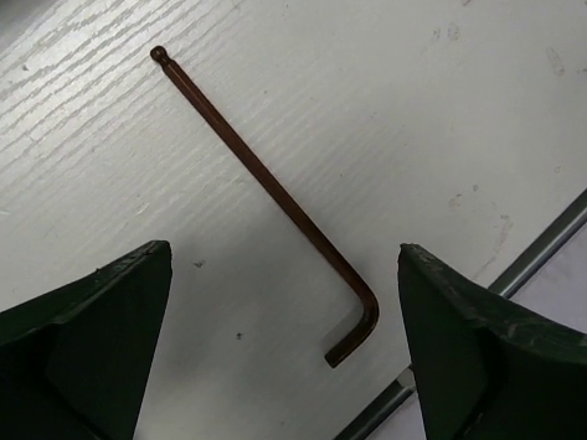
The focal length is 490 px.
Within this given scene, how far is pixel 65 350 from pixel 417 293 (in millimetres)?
81

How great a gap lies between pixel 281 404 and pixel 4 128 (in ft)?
0.506

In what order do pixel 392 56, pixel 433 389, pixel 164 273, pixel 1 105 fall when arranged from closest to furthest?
1. pixel 433 389
2. pixel 164 273
3. pixel 1 105
4. pixel 392 56

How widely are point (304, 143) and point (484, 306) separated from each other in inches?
4.65

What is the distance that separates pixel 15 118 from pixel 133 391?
11.1cm

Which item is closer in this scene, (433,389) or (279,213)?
(433,389)

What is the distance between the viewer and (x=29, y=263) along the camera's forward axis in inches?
7.15

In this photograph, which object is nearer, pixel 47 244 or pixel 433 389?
pixel 433 389

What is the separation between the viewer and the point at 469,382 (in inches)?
3.40

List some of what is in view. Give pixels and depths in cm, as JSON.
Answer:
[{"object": "brown hex key", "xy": [266, 180], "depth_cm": 19.4}]

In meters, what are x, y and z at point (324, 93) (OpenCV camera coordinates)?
(0.013, -0.051, 0.195)

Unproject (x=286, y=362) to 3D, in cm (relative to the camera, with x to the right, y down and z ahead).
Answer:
(-0.3, 6.1, 21.0)

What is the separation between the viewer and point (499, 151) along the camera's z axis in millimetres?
216

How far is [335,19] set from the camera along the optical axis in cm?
19.1

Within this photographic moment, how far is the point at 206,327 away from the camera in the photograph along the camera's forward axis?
7.88 inches

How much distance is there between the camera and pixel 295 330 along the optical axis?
0.209m

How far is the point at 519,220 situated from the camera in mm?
223

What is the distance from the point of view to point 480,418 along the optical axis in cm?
8.1
